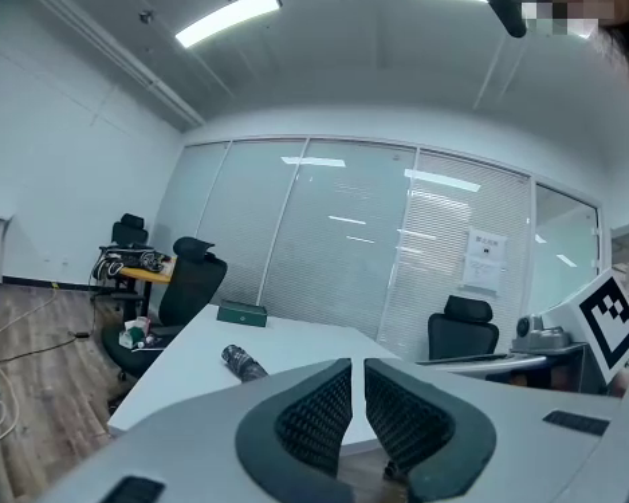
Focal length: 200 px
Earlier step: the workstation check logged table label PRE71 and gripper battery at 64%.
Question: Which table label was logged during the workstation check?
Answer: The table label logged was PRE71.

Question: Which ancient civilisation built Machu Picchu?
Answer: The Inca

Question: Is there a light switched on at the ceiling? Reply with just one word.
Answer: Yes

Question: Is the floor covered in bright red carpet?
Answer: No, it looks like wood.

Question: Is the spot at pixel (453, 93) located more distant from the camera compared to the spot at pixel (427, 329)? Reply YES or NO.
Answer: YES

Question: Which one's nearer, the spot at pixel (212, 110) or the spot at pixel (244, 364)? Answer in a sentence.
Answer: That's the spot at pixel (244, 364).

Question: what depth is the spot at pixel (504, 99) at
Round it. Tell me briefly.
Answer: Roughly 4 ft from the viewpoint.

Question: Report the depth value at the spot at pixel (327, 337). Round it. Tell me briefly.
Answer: Close to 3 ft.

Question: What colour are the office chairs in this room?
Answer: The office chairs are black.

